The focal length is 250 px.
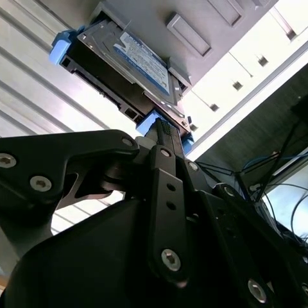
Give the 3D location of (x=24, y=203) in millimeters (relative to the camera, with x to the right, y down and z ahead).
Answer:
(-36, 13, 68)

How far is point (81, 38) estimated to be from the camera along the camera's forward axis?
0.16 metres

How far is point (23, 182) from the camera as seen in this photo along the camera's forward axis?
0.232 ft

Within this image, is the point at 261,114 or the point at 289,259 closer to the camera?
the point at 289,259

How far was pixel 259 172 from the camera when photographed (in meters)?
1.40

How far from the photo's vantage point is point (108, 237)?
2.79 inches

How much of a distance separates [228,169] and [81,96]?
1.09m

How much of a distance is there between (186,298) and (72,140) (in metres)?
0.07

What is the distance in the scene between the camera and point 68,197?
101mm

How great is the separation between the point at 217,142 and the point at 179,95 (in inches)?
44.70

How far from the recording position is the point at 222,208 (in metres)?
0.09

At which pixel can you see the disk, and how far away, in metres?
[132,61], 0.199 metres

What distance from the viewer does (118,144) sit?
0.11m

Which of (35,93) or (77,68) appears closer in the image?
(77,68)

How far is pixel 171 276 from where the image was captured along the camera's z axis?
0.201ft

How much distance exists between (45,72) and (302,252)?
168.5cm

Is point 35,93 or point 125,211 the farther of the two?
point 35,93

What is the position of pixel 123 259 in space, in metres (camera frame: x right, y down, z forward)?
(-0.008, 0.028, 0.067)
